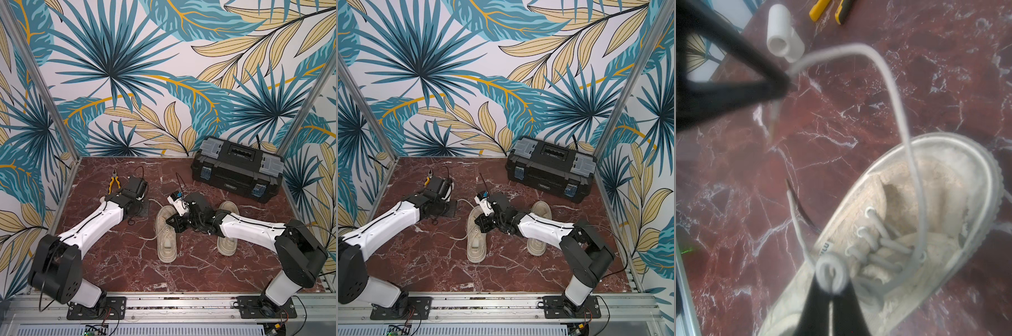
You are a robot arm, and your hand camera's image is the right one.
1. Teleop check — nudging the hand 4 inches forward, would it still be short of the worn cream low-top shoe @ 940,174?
No.
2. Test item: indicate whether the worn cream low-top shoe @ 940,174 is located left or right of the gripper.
Hmm, right.
